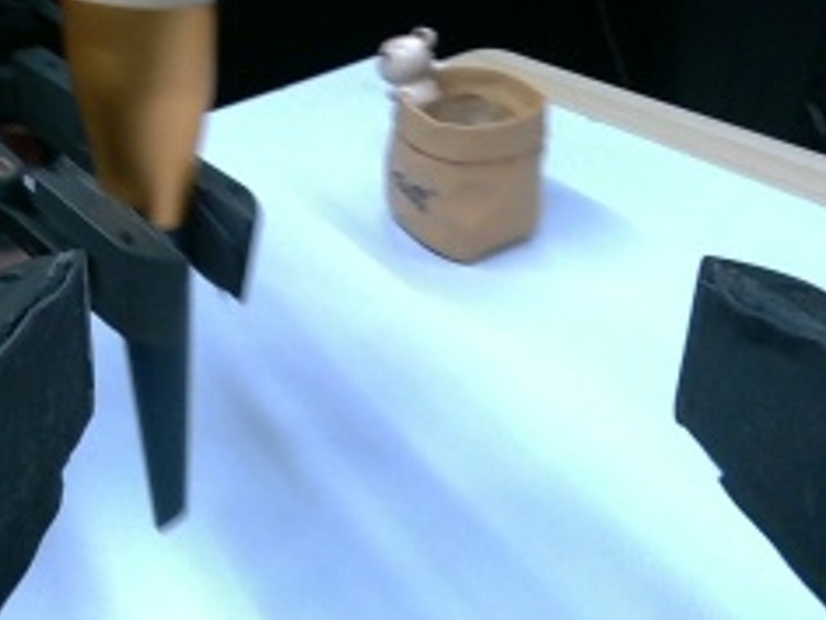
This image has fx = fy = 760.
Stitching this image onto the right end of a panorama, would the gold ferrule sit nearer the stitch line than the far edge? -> yes
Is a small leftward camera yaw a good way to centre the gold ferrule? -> yes
